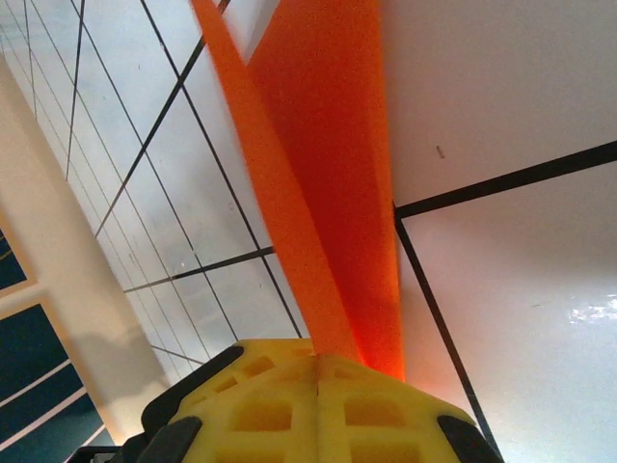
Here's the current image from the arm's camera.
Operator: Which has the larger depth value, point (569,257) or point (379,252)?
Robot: point (379,252)
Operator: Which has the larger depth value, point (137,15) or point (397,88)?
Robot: point (137,15)
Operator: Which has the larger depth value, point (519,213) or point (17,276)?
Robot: point (17,276)
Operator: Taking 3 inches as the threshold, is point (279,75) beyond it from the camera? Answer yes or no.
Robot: Yes
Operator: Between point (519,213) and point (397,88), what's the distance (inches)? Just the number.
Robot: 1.9
